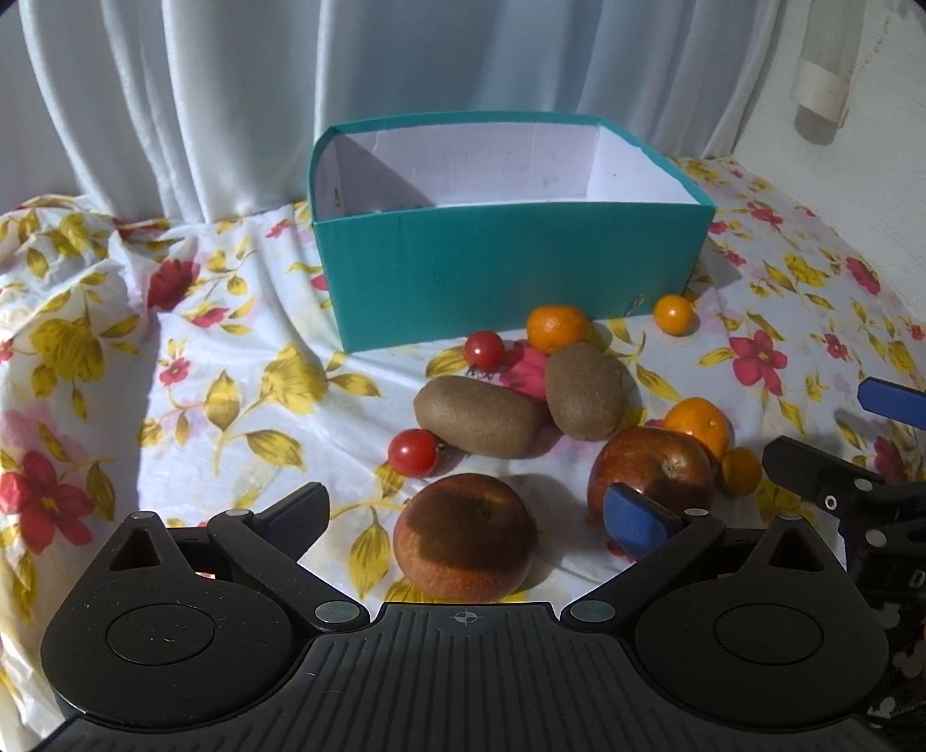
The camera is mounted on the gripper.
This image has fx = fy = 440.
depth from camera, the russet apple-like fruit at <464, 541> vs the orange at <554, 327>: closer
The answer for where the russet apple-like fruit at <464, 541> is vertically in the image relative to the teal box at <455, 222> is down.
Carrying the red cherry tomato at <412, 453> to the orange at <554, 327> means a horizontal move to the right in the frame.
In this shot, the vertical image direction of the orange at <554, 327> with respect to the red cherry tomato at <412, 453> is up.
